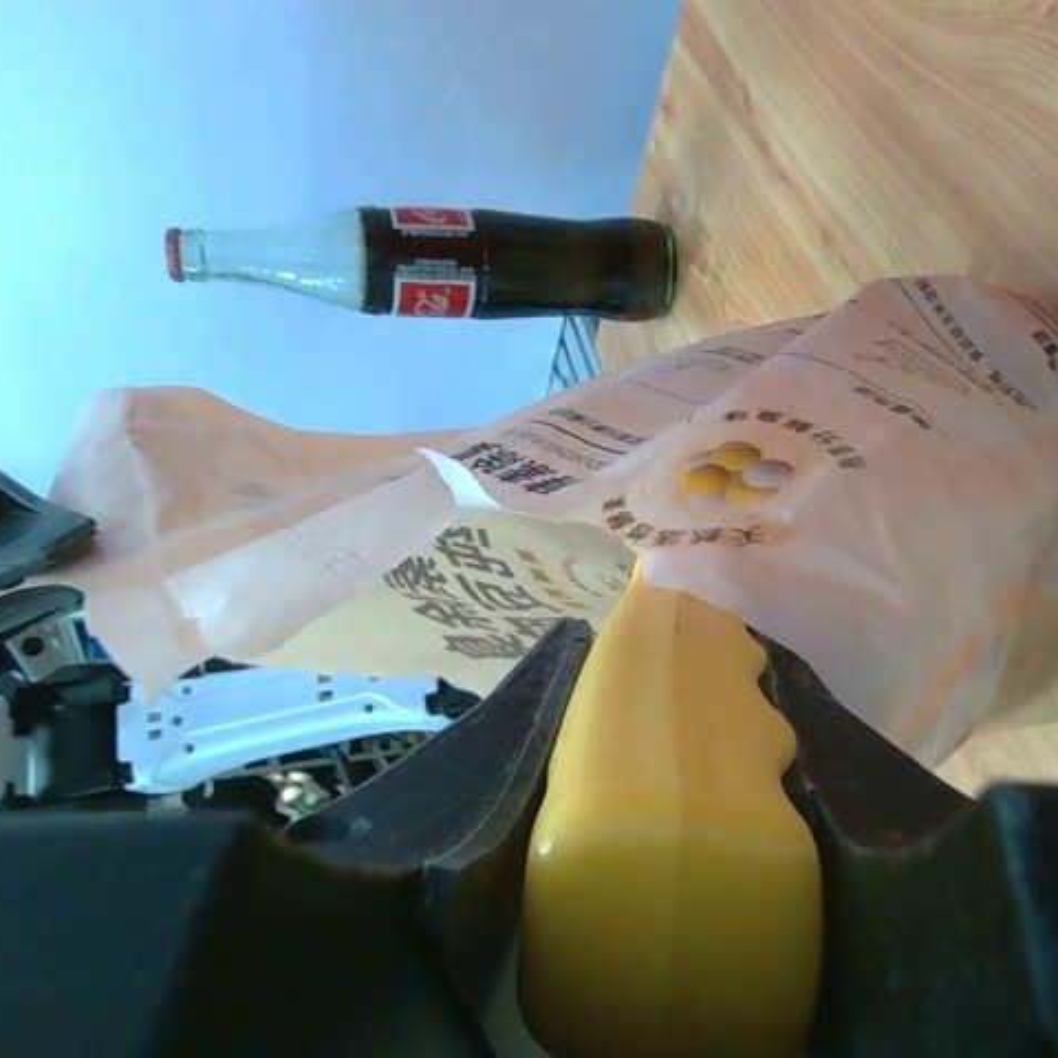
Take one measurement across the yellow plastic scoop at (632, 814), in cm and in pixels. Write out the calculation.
Physical span ≈ 2.1 cm
Endpoints: (541, 814), (796, 814)
Apparent span = 796 - 541 = 255 px
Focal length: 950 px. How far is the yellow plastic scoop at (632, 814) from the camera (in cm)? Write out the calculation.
Distance = focal length · physical span / apparent span = 950 · 2.1 / 255 = 7.8 cm
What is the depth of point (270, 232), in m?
0.517
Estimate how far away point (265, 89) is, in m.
0.576
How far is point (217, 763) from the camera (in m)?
0.540
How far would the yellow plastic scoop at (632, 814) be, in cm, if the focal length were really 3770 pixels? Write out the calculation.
Distance = focal length · physical span / apparent span = 3770 · 2.1 / 255 = 31.0 cm
